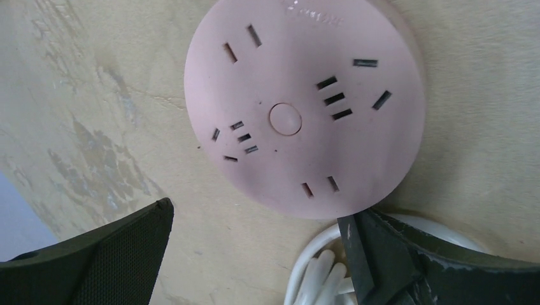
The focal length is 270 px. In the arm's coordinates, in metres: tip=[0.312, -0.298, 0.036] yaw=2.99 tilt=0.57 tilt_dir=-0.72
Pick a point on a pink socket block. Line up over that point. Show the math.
Pink socket block: at (304, 76)
Going straight down, the gripper lands at: (278, 177)
Error right in the image ≈ 0.023 m
Error up in the image ≈ 0.071 m
Image right, in the arm's axes = (cos(yaw), sin(yaw)) = (cos(2.99), sin(2.99)) = (-0.989, 0.151)
Image up, in the arm's axes = (-sin(yaw), cos(yaw)) = (-0.151, -0.989)
Move = error right · image right + error up · image up = 0.023 · (-0.989, 0.151) + 0.071 · (-0.151, -0.989) = (-0.033, -0.067) m
Goal = tip + move = (0.312, -0.298) + (-0.033, -0.067) = (0.279, -0.365) m
Length of the move = √((-0.033)² + (-0.067)²) = 0.075 m
Already lined up (within 0.02 m)? 0.075 ≥ 0.02, so no
